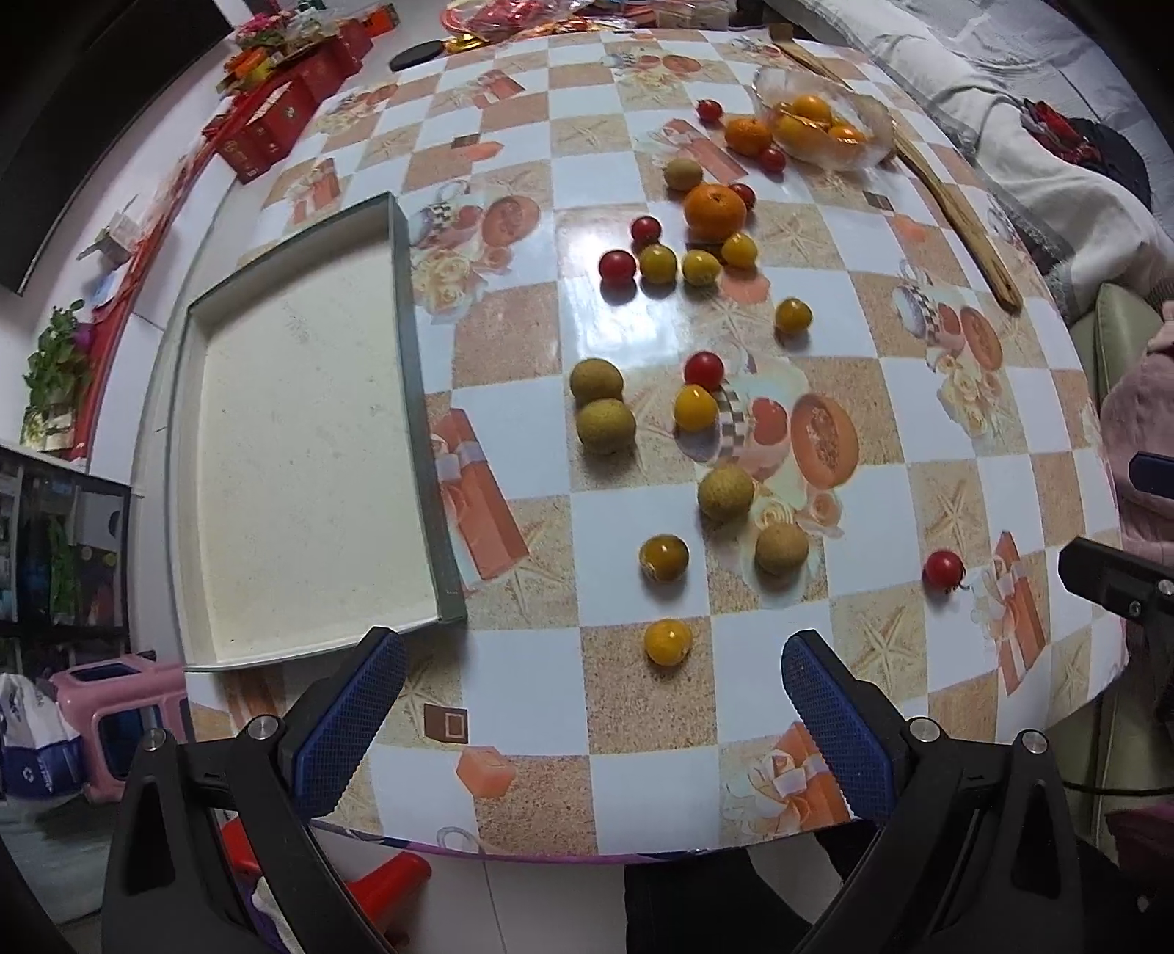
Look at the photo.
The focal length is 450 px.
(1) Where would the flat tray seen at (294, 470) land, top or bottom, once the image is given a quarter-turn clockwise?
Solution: Top.
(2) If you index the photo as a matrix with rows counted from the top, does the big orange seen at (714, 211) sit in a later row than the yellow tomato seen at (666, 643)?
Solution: No.
